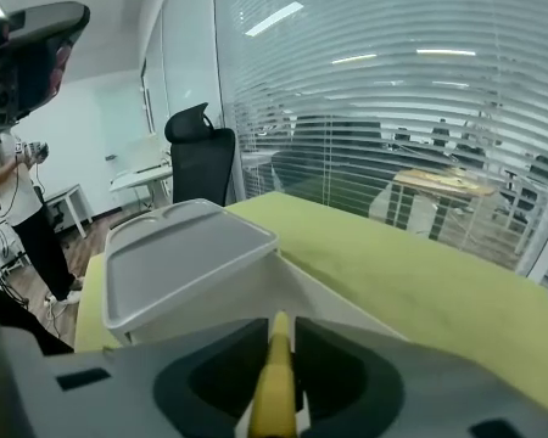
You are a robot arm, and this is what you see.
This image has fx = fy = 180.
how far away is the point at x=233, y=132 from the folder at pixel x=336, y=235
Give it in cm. folder not found
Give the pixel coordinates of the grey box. x=185, y=254
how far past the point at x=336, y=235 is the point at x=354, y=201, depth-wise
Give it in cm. about 10 centimeters
